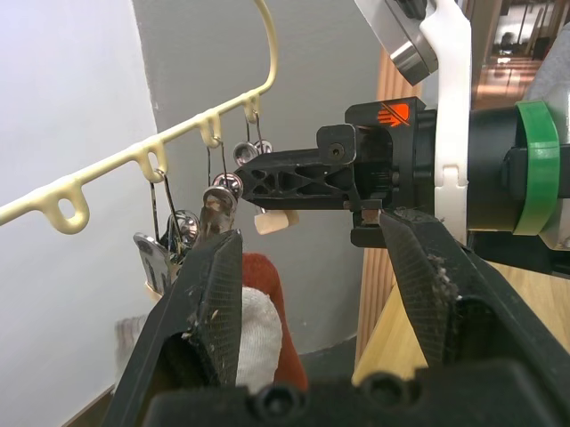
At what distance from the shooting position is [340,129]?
0.12m

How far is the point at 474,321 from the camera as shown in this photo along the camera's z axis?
6.4cm

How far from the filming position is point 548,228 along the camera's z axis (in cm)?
11.5

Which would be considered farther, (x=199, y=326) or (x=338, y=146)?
(x=338, y=146)

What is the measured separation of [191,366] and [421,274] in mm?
50

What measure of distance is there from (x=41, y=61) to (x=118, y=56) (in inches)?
6.38

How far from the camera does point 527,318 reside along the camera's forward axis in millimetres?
61

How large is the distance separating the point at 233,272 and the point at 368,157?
0.07 m

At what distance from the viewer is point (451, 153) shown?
114 millimetres

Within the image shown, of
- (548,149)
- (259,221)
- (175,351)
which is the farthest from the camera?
(259,221)

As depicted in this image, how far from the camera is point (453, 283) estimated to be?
6.6 cm

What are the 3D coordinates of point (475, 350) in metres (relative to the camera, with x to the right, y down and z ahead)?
(0.035, 0.026, 0.066)

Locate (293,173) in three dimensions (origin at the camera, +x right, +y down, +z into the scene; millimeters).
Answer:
(2, -15, 139)

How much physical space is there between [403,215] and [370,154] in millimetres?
39

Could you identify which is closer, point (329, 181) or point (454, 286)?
point (454, 286)

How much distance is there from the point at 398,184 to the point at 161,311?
0.303ft

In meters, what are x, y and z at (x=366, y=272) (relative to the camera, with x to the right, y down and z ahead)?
(0.103, 0.081, 0.463)

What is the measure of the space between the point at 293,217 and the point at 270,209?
13mm

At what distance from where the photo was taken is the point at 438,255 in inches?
2.83

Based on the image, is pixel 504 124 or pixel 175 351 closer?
pixel 175 351

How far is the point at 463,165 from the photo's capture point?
0.11 meters

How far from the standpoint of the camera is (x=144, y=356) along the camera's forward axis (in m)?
0.06

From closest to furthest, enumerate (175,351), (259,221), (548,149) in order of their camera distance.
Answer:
(175,351) → (548,149) → (259,221)
